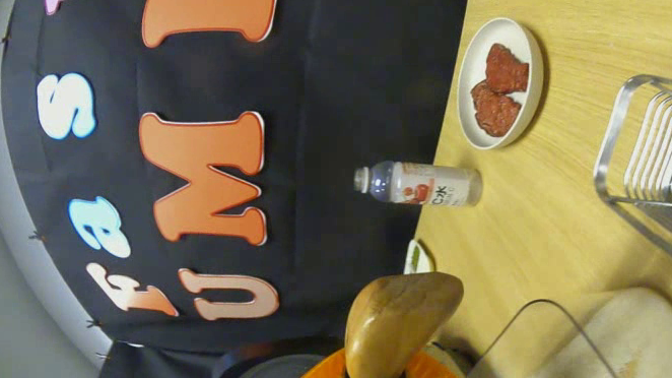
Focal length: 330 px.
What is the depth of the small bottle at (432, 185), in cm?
46.9
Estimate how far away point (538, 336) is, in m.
0.298
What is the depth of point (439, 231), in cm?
65.6
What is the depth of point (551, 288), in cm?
29.9
